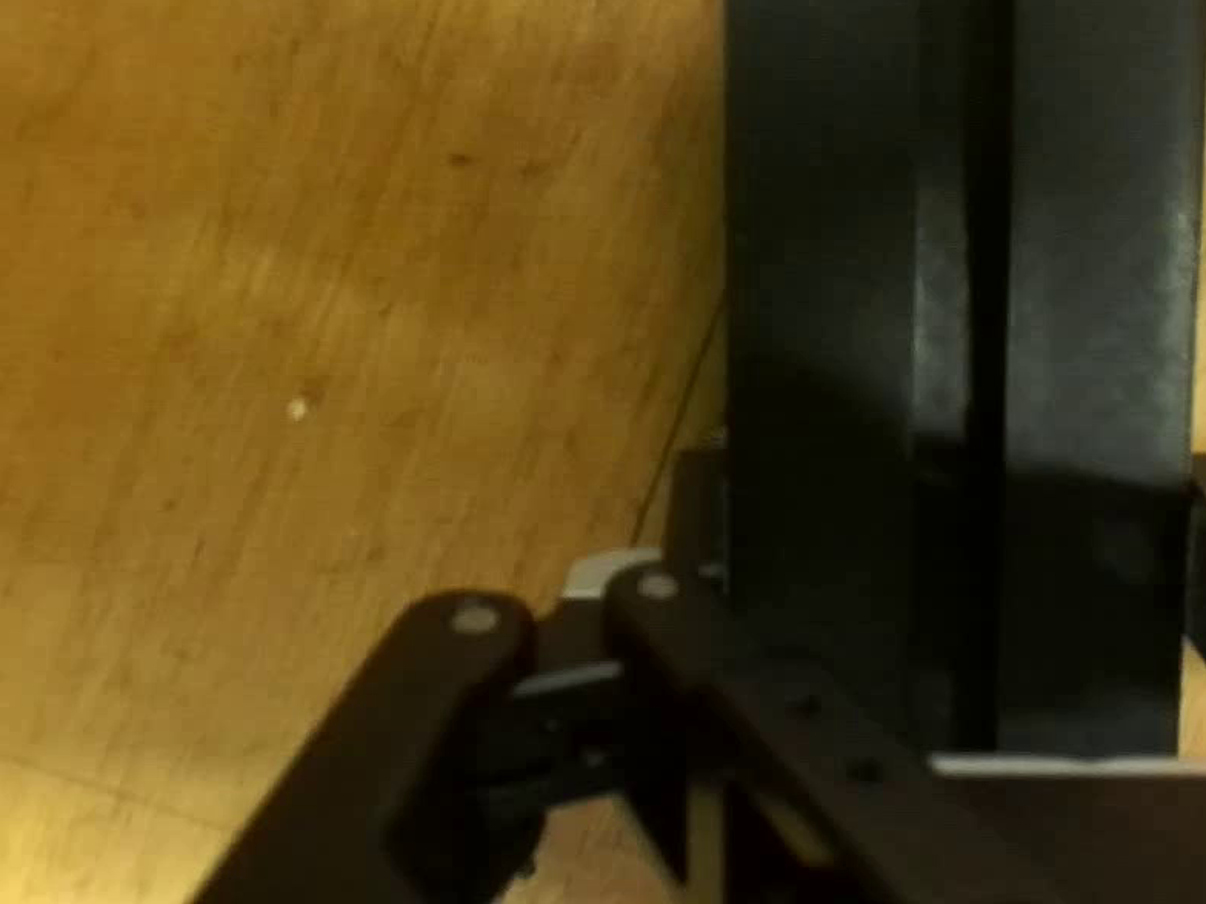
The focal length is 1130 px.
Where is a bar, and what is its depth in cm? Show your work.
Location: (1060, 255)
Endpoints: (1008, 278), (1198, 281)
Size in pixels = √((1198 - 1008)² + (281 - 278)²) = 190 px
Real size ≈ 2.5 cm
Distance from the camera = focal length × real size / size in pixels = 1130 × 2.5 / 190 = 14.9 cm
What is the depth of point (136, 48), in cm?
16.5
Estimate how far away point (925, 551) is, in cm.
16.4
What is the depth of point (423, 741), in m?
0.094
